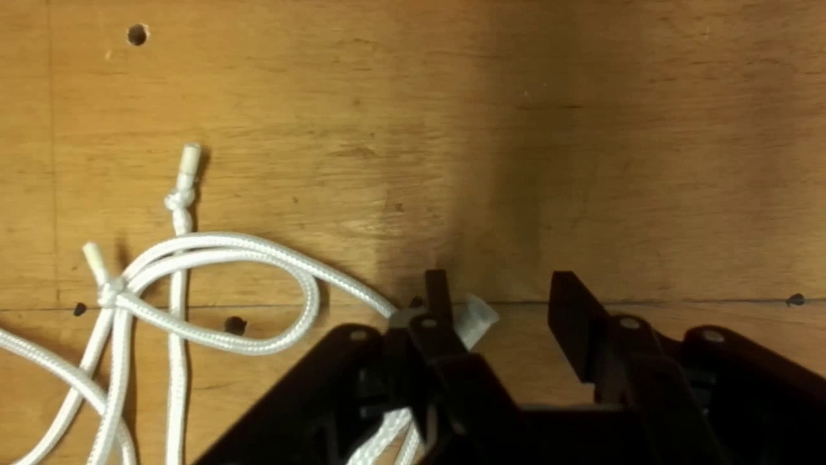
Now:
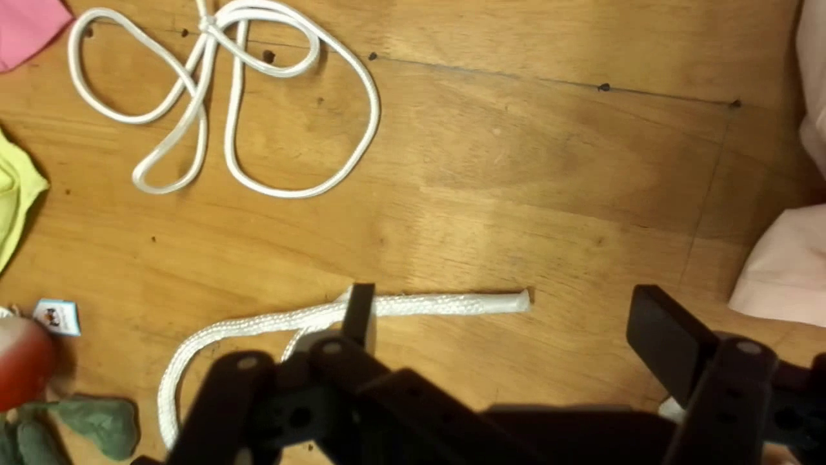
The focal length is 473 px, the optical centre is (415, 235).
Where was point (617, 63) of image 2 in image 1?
[806, 263]
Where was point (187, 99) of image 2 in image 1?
[92, 419]
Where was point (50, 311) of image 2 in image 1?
out of view
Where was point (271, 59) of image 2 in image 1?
[240, 329]
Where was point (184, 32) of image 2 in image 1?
[79, 308]
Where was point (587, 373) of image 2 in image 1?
out of view
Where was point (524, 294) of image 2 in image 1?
out of view
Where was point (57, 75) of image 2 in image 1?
out of view
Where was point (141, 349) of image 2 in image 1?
out of view
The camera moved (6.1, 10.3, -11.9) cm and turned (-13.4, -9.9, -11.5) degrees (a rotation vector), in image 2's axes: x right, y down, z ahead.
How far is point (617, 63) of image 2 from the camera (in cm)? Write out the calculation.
In image 1: (806, 263)
Lens distortion: small
Without the rotation = (806, 263) rotated by (13.4, 9.9, 11.5) degrees = (959, 248)
Shift in x = 959 - 617 = 342 px
Pixels from centre = 959 - 415 = 544 px
Depth = (focal length * move right - pixels from centre * move ahead) / shift = (473 * 6.1 - 544 * (-11.9)) / 342 = (2885.3 - (-6473.6)) / 342 = 9358.9 / 342 = 27.4 cm
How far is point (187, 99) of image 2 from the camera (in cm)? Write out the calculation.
In image 1: (92, 419)
Lens distortion: small
Without the rotation = (92, 419) rotated by (13.4, 9.9, 11.5) degrees = (195, 239)
Shift in y = 239 - 99 = 140 px
Pixels from centre = 239 - 235 = 4 px
Depth = (focal length * move down - pixels from centre * move ahead) / shift = (473 * 10.3 - 4 * (-11.9)) / 140 = (4871.9 - (-47.6)) / 140 = 4919.5 / 140 = 35.1 cm
